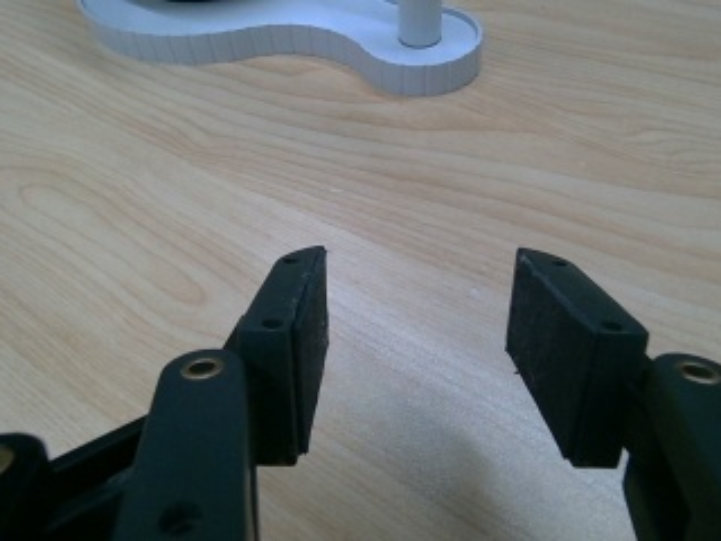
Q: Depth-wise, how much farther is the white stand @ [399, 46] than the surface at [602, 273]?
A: 2.7 inches
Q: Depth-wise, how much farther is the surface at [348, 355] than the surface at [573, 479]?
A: 1.0 inches
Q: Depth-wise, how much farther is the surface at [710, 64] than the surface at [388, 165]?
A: 1.2 inches
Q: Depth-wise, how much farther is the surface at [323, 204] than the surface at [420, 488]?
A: 2.5 inches
